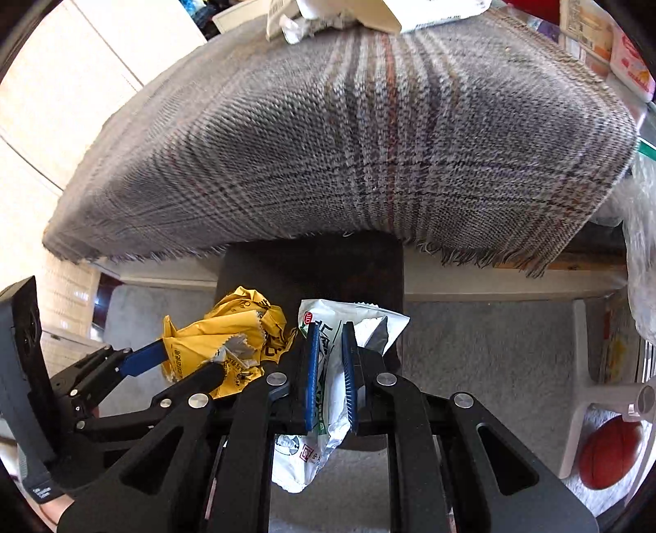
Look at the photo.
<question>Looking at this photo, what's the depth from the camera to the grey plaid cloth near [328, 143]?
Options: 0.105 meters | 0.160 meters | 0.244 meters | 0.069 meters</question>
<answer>0.105 meters</answer>
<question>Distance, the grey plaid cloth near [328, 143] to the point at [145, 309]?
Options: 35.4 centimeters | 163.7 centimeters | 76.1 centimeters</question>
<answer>76.1 centimeters</answer>
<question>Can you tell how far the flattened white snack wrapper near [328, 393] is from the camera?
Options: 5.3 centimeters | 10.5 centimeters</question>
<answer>10.5 centimeters</answer>
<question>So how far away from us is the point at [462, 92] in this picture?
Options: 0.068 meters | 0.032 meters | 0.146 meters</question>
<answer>0.068 meters</answer>
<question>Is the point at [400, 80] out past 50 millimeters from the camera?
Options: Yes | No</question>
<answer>Yes</answer>
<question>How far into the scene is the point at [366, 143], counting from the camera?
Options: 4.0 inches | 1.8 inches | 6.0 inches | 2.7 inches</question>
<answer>4.0 inches</answer>
